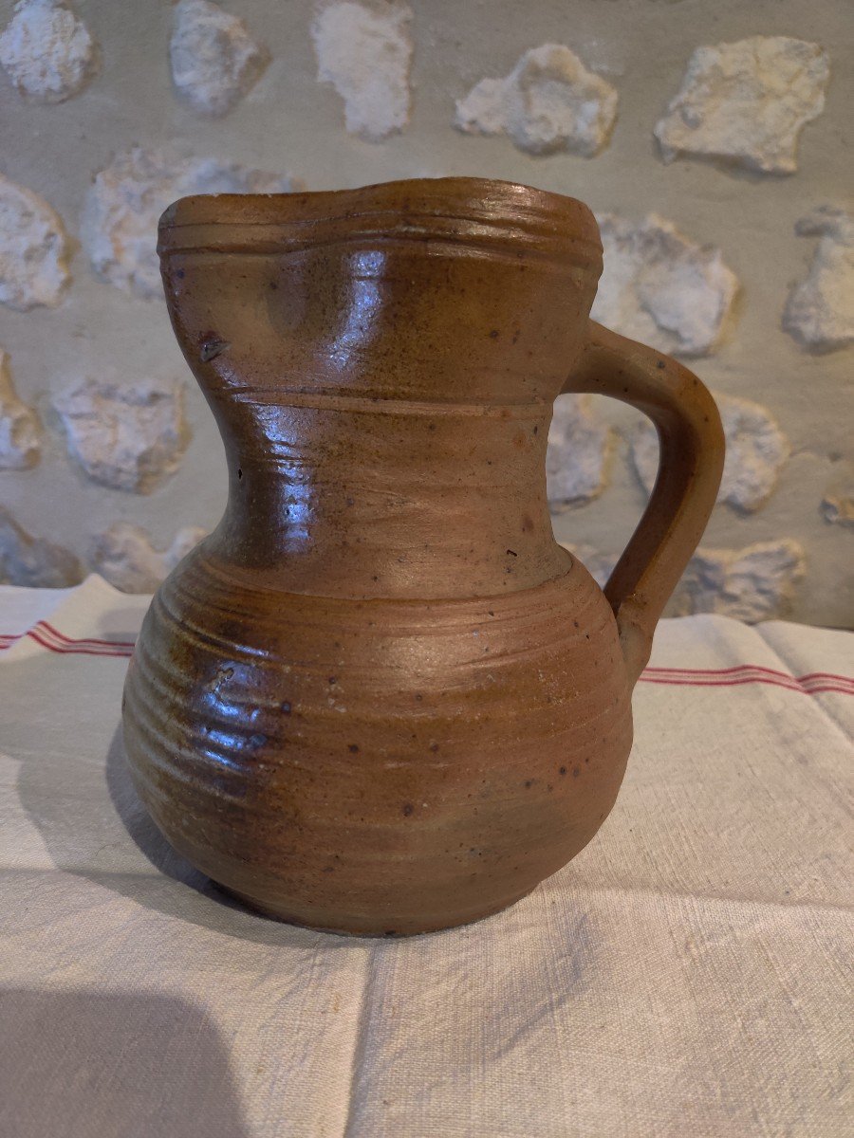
[request] Based on this photo, what's the distance between the pitcher rim at pixel (387,218) and the brown glazed jug at pixel (398,553)? Reply in plain English.
[reply] A straight line from the pitcher rim at pixel (387,218) to the brown glazed jug at pixel (398,553) would be 9.5cm long.
[request] In person, which is bigger, the pitcher rim or the jug base? Reply in plain English.
[reply] If the pitcher rim and the jug base were placed side by side, the bigger would be the pitcher rim.
[request] What's the distance from my viewpoint to the jug handle? Reply in plain English.
[reply] The jug handle has a depth from the camera of 42.8cm.
[request] The jug handle at pixel (671,487) to the jug base at pixel (374,926), how far? Reply in plain English.
[reply] A straight line from the jug handle at pixel (671,487) to the jug base at pixel (374,926) would be 18.9cm long.
[request] Give the true size of the brown glazed jug along its longest axis. Reply in plain English.
[reply] The true length of the brown glazed jug, not its pixel size, is 22.1cm.
